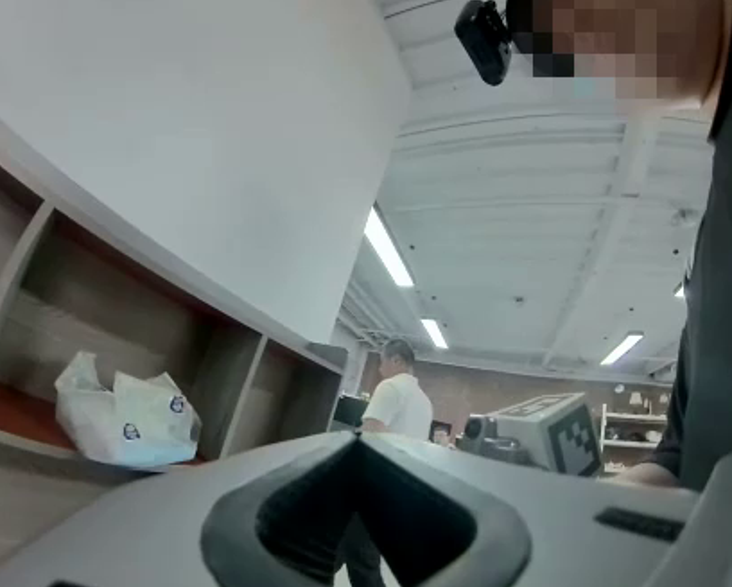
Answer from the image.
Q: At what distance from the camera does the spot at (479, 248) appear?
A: about 263.4 cm
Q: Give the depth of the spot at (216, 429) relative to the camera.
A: about 32.7 cm
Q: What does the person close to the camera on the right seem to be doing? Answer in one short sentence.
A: The task isn't clear, but they seem to be standing close by with a device worn on their head.
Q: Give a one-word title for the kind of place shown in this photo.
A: Workspace
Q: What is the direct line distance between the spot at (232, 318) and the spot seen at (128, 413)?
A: about 17.5 cm
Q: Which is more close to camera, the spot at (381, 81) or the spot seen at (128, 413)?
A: the spot seen at (128, 413)
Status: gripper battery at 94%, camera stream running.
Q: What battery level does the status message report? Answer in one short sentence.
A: The gripper battery is at 94%.
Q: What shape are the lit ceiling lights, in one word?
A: Rectangular
